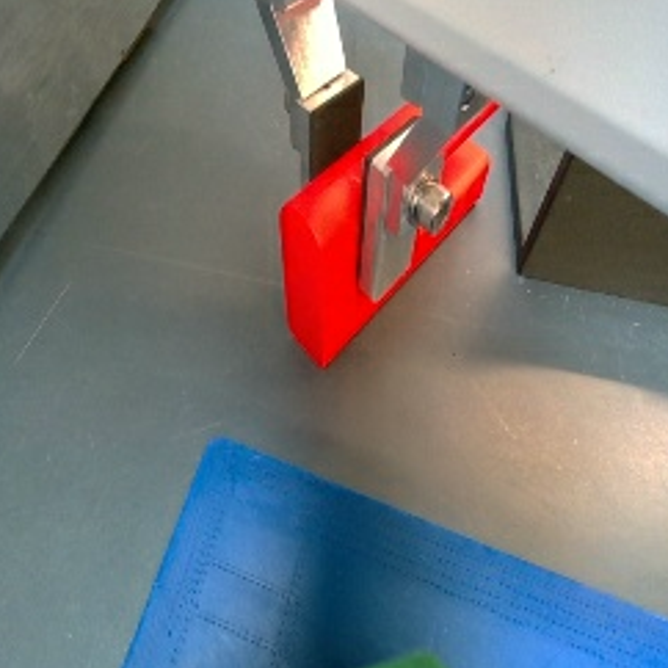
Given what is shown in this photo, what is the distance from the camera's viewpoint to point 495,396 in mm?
158

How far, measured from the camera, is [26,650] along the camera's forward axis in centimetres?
11.7

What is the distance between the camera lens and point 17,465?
13.9 cm

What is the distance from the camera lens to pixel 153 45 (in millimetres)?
246

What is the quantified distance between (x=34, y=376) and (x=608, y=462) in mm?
203

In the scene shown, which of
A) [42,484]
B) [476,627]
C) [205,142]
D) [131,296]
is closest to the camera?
[476,627]

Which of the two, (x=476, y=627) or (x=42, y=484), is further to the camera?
(x=42, y=484)

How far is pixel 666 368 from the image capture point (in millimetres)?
167

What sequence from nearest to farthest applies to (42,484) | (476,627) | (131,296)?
(476,627) < (42,484) < (131,296)

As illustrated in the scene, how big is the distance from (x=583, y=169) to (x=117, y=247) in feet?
0.59

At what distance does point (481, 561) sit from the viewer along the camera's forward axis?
8.5 cm

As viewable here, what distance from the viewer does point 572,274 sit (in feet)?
0.58

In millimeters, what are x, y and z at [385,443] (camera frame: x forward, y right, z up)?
(148, 17, -28)

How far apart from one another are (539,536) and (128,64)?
0.26 meters

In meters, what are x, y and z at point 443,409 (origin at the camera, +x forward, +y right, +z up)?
(0.155, 0.039, -0.020)

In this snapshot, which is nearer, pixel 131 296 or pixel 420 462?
pixel 420 462

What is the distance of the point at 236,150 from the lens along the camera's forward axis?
21.0 centimetres

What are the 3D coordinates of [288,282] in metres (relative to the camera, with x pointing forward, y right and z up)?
(0.149, -0.016, 0.013)

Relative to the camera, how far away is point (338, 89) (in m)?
0.14

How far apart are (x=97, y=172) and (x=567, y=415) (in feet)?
0.70

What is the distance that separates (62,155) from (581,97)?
0.731 feet

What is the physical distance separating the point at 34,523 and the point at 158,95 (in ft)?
0.55

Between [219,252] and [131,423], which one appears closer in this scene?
[131,423]
